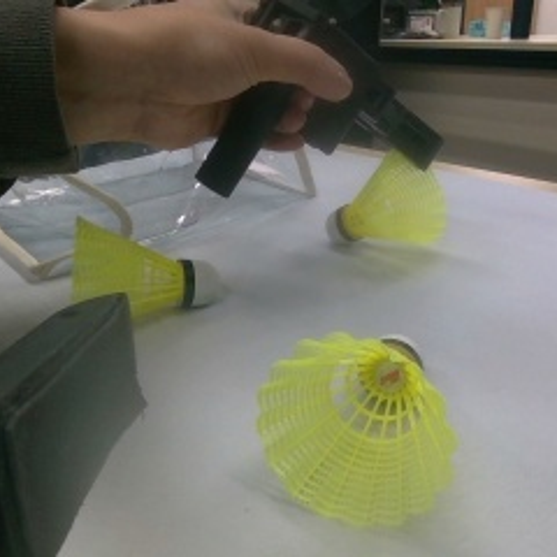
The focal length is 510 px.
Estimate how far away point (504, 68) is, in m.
1.640
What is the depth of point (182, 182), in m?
0.519
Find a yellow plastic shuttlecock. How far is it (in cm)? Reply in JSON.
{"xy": [360, 442], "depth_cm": 18.7}
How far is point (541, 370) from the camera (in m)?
0.231
